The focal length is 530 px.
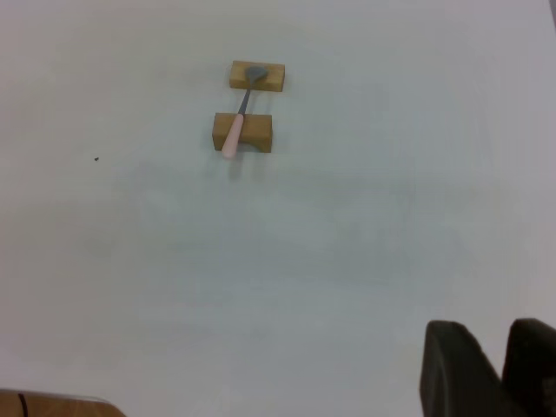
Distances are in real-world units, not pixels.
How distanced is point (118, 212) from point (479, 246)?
34.8 cm

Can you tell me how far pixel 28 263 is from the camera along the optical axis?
1.631ft

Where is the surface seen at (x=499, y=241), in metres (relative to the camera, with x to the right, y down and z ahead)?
(0.212, 0.026, 0.501)

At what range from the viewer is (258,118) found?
1.767 ft

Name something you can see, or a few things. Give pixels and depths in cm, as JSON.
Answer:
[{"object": "spoon", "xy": [237, 122], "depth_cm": 53.4}]

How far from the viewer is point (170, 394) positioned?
43.7cm

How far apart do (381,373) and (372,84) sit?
0.318m

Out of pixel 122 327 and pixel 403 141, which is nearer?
pixel 122 327

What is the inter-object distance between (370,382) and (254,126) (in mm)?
266

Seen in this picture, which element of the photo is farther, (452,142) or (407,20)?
(407,20)

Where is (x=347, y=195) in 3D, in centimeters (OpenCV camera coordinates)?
(7.4, -1.8, 52.7)

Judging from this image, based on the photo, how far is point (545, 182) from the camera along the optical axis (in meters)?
0.531

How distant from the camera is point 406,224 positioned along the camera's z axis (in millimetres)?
510

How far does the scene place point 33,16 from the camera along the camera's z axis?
0.658 m

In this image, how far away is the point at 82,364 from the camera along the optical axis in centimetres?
45.1

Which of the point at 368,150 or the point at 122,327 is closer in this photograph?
the point at 122,327

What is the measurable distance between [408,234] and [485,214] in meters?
0.079

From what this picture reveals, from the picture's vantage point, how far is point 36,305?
1.566 ft
